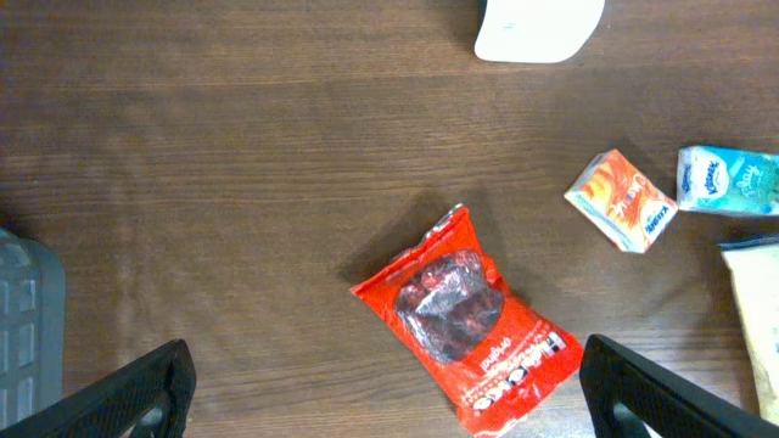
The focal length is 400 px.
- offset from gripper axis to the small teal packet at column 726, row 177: Right: 28.4 centimeters and down: 4.1 centimeters.
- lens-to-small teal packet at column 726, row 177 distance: 33.1 centimeters.
